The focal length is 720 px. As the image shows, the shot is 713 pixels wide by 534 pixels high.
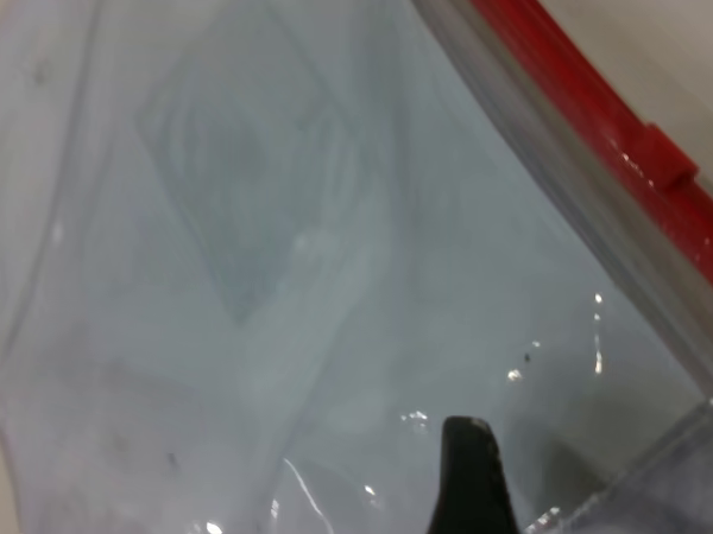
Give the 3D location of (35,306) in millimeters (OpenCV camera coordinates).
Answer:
(-120, 15, 271)

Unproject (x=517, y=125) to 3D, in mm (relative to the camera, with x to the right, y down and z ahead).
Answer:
(39, -35, 177)

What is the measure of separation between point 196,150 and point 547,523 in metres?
0.155

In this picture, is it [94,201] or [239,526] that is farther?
[94,201]

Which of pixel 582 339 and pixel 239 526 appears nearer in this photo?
pixel 582 339

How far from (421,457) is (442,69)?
0.329ft

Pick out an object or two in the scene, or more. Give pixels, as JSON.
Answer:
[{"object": "red zipper", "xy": [591, 102]}]

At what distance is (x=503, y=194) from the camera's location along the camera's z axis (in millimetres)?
177

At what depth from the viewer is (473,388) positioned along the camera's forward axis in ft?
0.567

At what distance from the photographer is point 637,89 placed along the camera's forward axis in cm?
16.3

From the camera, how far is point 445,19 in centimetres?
19.4

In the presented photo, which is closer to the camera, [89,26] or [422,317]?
[422,317]

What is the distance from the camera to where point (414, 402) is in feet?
0.591

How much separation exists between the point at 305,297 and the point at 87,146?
0.398 ft

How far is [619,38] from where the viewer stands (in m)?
0.169

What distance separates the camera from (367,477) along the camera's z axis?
7.22 inches

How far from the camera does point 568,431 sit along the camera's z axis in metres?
0.160

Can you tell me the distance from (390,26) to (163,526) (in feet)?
0.533
